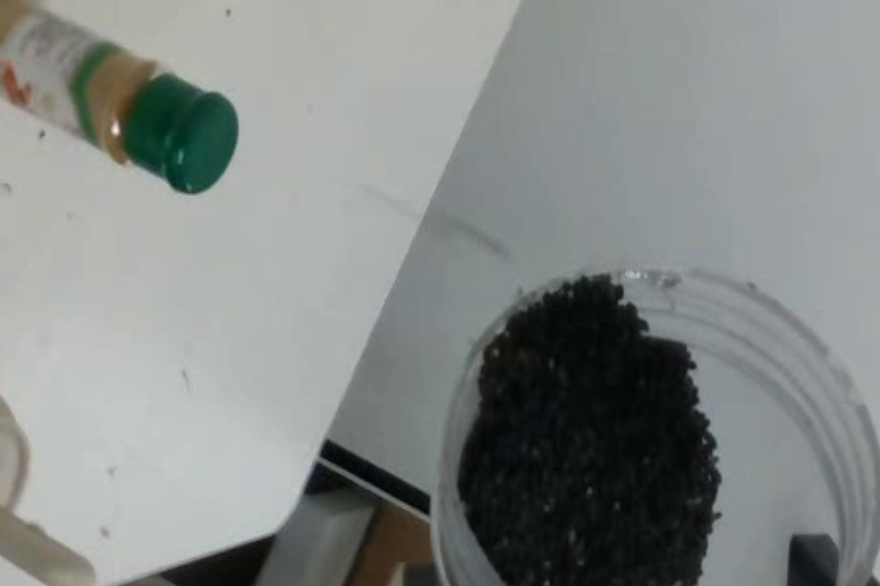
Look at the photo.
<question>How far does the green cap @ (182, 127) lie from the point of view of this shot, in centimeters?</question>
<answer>The green cap @ (182, 127) sits about 40.0 cm away.</answer>
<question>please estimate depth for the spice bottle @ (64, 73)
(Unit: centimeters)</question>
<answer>Roughly 41.2 cm.</answer>
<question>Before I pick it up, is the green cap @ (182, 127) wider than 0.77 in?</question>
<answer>Yes.</answer>
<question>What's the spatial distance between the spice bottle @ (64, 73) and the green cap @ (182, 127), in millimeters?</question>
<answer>Around 49 mm.</answer>
